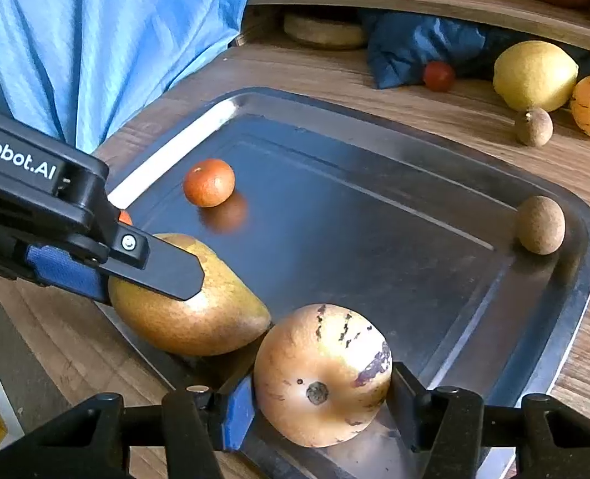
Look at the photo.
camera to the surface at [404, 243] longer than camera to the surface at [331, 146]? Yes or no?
No
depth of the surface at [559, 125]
247 mm
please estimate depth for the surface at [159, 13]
359 mm
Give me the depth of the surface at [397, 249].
211 mm
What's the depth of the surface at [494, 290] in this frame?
182 mm
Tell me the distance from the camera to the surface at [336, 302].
199 mm
